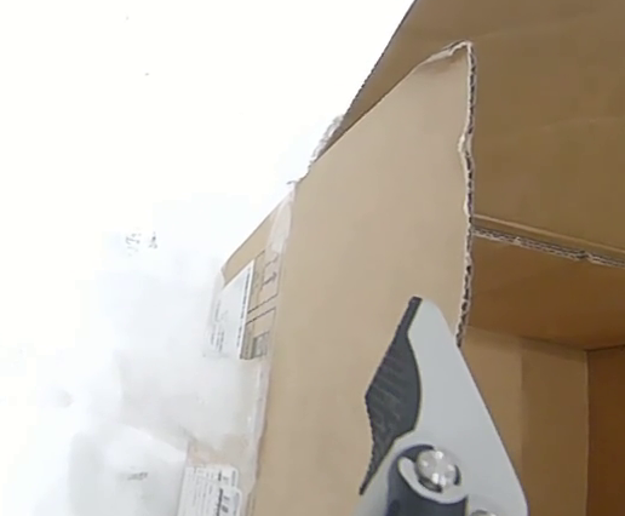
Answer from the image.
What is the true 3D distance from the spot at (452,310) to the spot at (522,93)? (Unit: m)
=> 0.135 m
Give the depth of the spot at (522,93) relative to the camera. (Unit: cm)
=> 25.5 cm
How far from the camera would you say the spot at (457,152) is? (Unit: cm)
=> 16.7 cm
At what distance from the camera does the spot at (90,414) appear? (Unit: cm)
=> 37.0 cm
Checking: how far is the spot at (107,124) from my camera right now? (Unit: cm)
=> 42.9 cm
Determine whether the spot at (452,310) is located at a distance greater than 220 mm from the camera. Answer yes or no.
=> No
